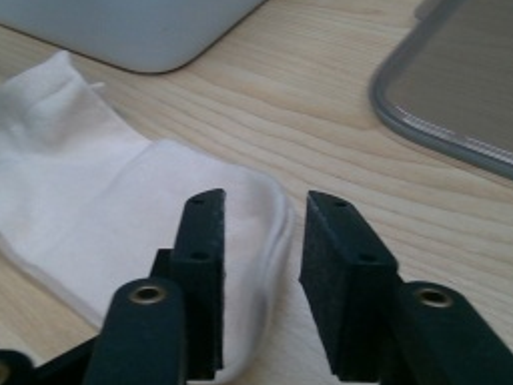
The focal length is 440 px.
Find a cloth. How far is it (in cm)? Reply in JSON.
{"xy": [51, 177], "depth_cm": 19.5}
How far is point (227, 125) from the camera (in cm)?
21.9
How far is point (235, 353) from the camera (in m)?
0.139
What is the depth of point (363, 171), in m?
0.192
